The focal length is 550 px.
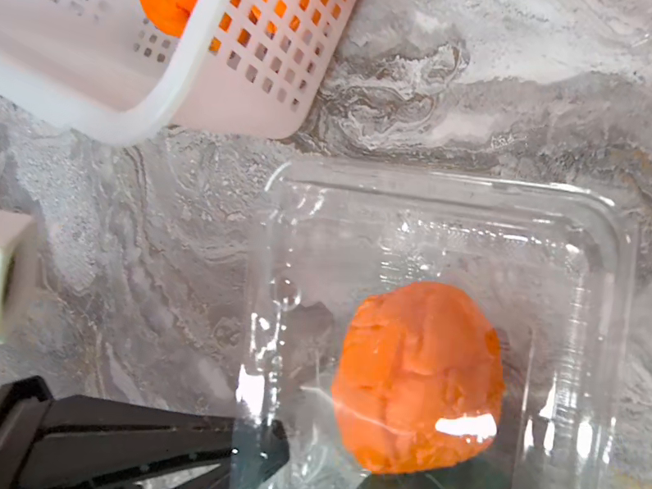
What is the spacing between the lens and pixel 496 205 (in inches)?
10.11

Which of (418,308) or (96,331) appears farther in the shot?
(96,331)

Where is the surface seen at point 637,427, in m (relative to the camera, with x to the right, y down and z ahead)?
(0.126, 0.069, 0.199)

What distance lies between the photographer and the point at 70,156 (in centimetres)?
47.6

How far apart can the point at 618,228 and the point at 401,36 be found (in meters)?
0.160

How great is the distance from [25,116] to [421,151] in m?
0.373

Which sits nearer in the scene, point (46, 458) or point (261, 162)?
point (46, 458)

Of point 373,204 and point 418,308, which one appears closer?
point 418,308

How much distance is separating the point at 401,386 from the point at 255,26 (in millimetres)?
168

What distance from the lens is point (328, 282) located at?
308mm

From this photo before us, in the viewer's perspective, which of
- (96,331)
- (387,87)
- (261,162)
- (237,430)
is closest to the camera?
(237,430)

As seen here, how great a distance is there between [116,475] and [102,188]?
0.906ft

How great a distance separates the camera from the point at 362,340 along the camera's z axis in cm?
19.9

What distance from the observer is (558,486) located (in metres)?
0.214

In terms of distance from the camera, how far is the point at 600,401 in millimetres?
210

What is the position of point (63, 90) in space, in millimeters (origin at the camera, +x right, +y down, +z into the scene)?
(-110, -62, 284)

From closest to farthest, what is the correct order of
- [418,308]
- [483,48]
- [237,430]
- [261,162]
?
1. [418,308]
2. [237,430]
3. [483,48]
4. [261,162]

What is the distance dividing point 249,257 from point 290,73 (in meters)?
0.102

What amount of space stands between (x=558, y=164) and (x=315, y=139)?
0.146 m

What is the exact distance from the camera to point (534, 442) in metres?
0.224

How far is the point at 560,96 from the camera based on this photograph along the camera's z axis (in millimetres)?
248

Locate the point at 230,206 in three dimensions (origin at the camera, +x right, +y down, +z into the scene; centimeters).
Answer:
(-5.3, -2.1, 36.5)

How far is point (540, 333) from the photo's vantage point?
23.2cm
